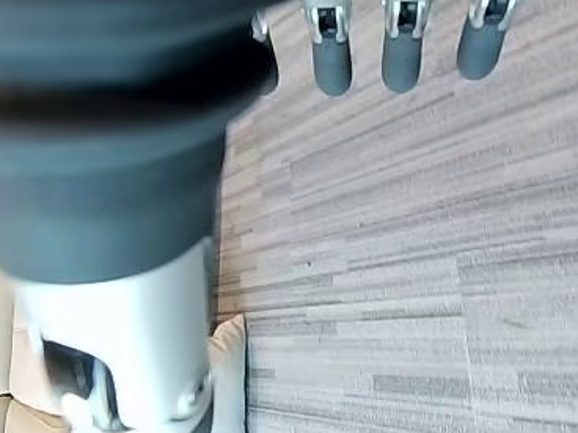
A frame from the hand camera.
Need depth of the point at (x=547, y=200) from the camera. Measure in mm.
682 mm
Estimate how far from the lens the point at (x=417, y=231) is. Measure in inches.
33.5 in
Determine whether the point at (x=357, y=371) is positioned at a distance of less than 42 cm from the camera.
No
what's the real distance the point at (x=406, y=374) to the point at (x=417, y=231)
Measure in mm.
240 mm
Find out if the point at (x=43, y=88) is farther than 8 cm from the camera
No
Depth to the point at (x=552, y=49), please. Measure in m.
0.689 m
